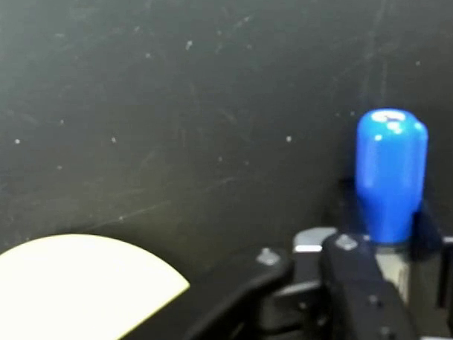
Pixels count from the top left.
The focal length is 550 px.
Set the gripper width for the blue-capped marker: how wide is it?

19 mm

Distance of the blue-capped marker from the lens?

147 mm

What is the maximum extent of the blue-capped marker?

38 mm

